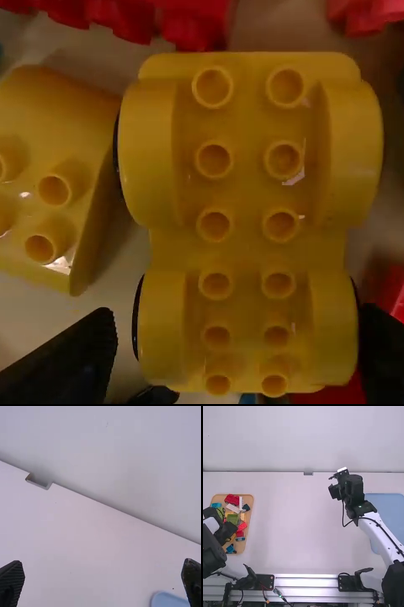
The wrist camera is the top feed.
> Quick one: the spot at pixel (121, 334) nearer the lens than the spot at pixel (141, 55)? Reply YES or NO.
NO.
> How far does the yellow sloped block near (29, 180) lie from the point of view of this shot?
3.4 inches.
> 4.2 inches: is the spot at pixel (155, 282) farther than that from the camera? Reply YES or NO.
NO.
> Find the distance between the spot at pixel (218, 365) and the camera.
3.5 inches.
> Quick one: depth of the spot at pixel (314, 39)?
3.5 inches.
> Depth reading at the spot at pixel (35, 19)?
3.8 inches.
> Estimate how far from the lens the spot at pixel (320, 65) is.
2.9 inches.
